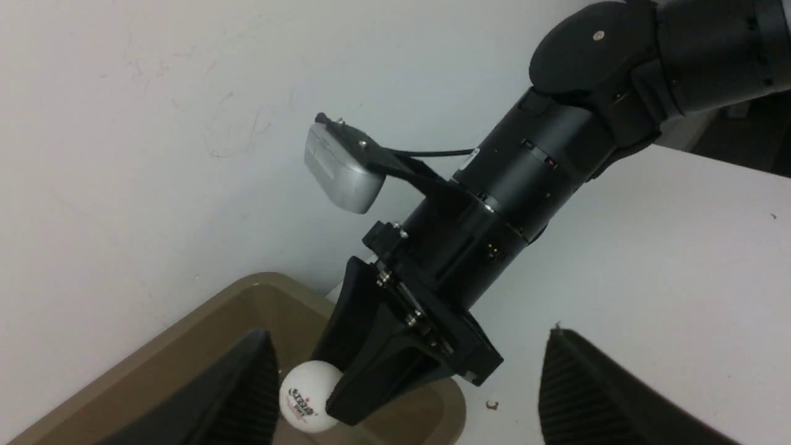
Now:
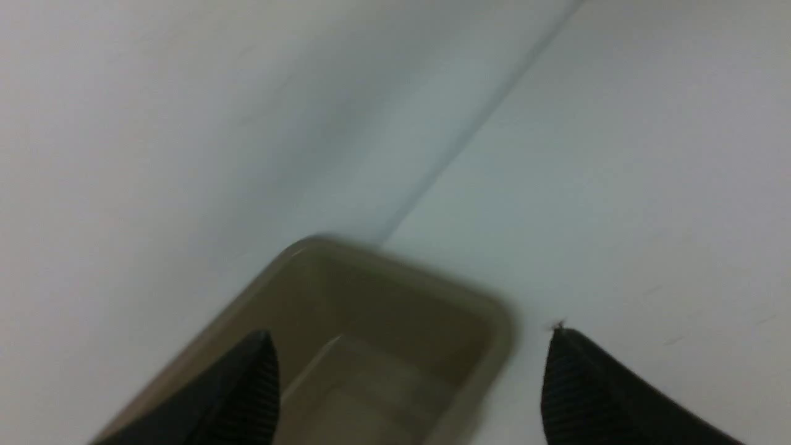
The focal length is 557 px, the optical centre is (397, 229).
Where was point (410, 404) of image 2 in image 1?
out of view
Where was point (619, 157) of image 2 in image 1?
[555, 263]
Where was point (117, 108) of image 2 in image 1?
[103, 120]
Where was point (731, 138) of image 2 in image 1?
[653, 271]
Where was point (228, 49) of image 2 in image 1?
[227, 86]
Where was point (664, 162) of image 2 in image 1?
[592, 277]
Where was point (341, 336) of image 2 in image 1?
hidden
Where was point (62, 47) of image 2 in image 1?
[67, 51]
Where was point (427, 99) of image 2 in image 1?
hidden
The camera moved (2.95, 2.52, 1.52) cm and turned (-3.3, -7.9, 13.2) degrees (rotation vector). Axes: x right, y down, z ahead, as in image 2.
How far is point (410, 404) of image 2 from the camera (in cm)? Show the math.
Same point in image 1: out of view, so can't triangulate
Estimated depth ≈ 43.8 cm
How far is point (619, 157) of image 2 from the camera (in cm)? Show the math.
Same point in image 1: (555, 263)
Lens distortion: small
Corrected for the turn = (555, 263) rotated by (3.3, 7.9, -13.2) degrees = (641, 184)
Parallax in y = 184 - 157 = 27 px
Pixels from centre = 184 - 229 = -45 px
Depth = (focal length × move down - pixels from centre × move ahead) / parallax = (557 × 2.52 - (-45) × 1.52) / 27 = (1403.64 - (-68.4)) / 27 = 1472.04 / 27 = 54.5 cm
